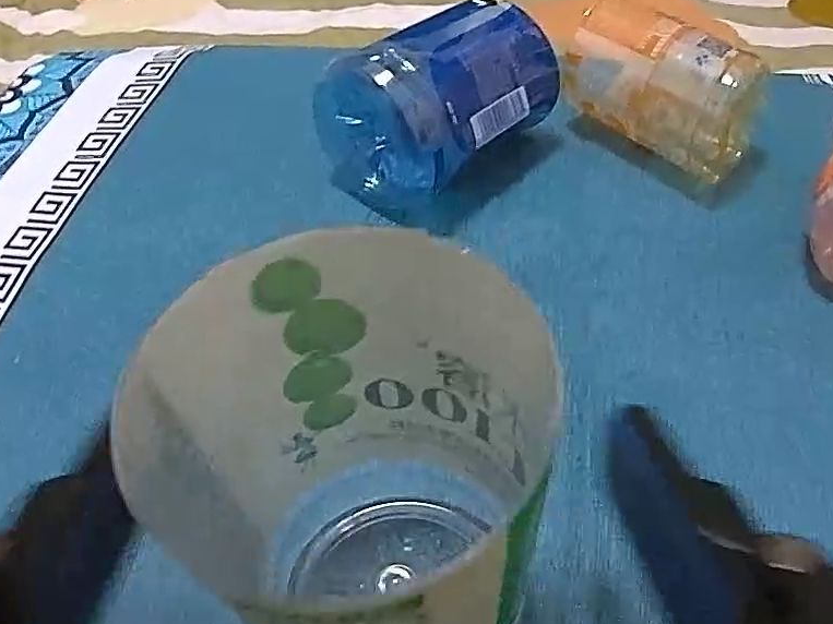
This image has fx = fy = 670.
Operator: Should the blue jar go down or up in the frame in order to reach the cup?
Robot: down
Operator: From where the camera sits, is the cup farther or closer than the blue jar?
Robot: closer
